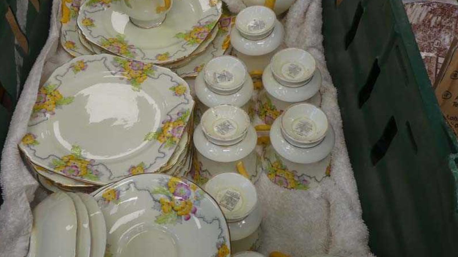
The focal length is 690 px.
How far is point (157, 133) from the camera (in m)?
0.66
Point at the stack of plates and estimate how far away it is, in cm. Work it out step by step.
Position in the image: (153, 44)
Edge pixels: (64, 13), (232, 24)
Size in the image = √((232 - 64)² + (24 - 13)²) = 168 px
Real size ≈ 18.4 cm
Depth = focal length × real size / size in the image = 690 × 18.4 / 168 = 75.6 cm
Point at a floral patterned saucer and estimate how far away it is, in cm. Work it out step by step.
Position in the image: (106, 118)
Edge pixels: (23, 138), (193, 101)
Size in the image = √((193 - 23)² + (138 - 101)²) = 174 px
Real size ≈ 17.0 cm
Depth = focal length × real size / size in the image = 690 × 17.0 / 174 = 67.4 cm
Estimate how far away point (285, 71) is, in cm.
65.7
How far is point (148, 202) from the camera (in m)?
0.61
